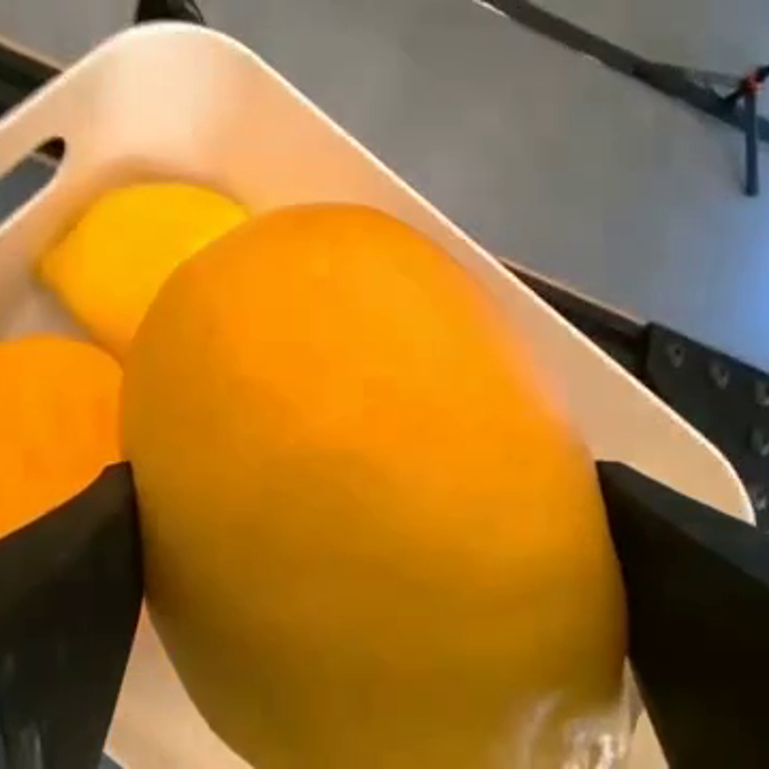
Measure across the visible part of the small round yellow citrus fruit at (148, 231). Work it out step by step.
Physical span ≈ 4.7 cm
Opposite edges: (75, 314), (190, 185)
Span in pixels = √((190 - 75)² + (314 - 185)²) = 173 px
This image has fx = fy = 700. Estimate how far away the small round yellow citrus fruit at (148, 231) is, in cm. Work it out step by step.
Distance from the camera = focal length · physical span / span in pixels = 700 · 4.7 / 173 = 19.0 cm
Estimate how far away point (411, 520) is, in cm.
8.1
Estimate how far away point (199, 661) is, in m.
0.10
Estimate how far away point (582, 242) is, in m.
1.42
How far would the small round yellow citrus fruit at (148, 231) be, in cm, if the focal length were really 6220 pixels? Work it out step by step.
Distance from the camera = focal length · physical span / span in pixels = 6220 · 4.7 / 173 = 169.0 cm
